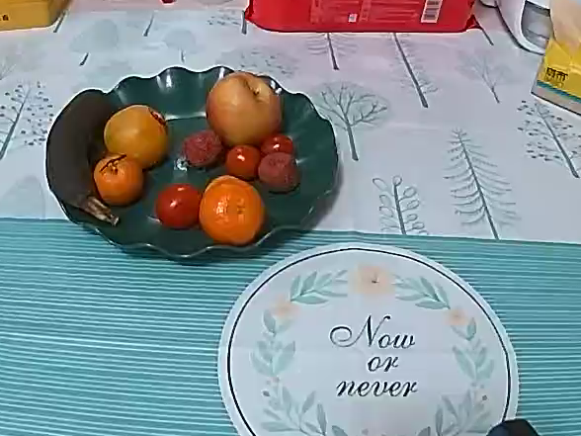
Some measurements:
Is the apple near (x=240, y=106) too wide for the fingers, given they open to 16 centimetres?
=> No.
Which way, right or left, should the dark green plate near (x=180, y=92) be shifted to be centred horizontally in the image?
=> Right.
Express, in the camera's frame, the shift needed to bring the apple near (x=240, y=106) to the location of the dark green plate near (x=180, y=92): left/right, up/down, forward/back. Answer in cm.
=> 5 centimetres left, then 3 centimetres up, then 8 centimetres forward.
